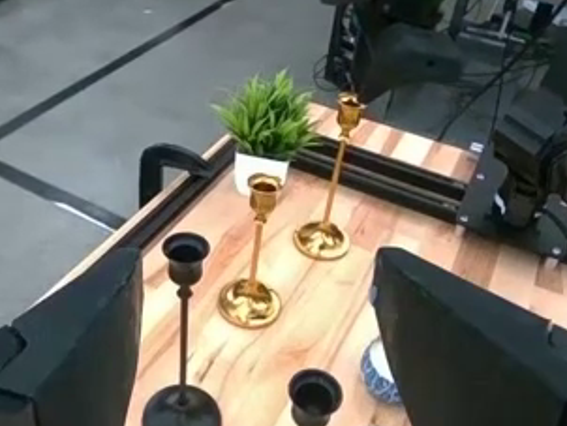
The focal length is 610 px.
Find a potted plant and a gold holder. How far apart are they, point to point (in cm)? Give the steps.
Potted plant: pixel (263, 113), depth: about 76.2 cm
Gold holder: pixel (321, 241), depth: about 76.8 cm
Difference across the image: about 17.7 cm
Depth difference = 76.8 - 76.2 = 0.6 cm
Total distance = sqrt(difference across the image^2 + depth difference^2) = sqrt(17.7^2 + 0.6^2) = 17.7 cm
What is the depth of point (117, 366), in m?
0.086
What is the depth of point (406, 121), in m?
2.702
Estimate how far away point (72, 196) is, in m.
2.287
